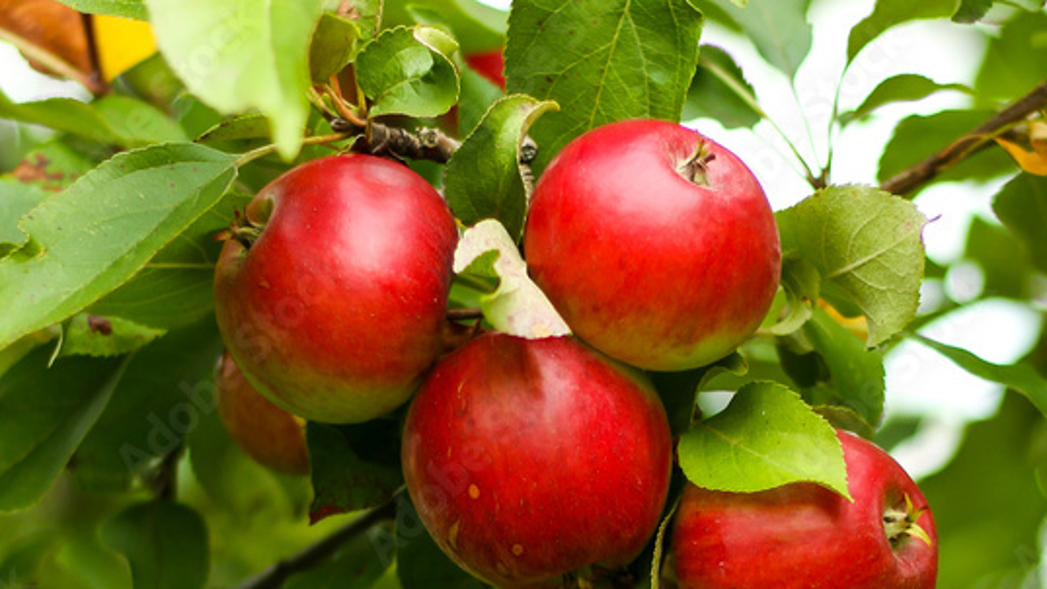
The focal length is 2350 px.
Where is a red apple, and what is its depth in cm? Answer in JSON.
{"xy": [338, 285], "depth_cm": 54.4}
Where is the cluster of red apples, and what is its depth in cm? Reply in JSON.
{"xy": [574, 451], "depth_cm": 54.4}
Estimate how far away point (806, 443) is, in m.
0.547
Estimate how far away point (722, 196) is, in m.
0.552
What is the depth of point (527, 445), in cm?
54.3
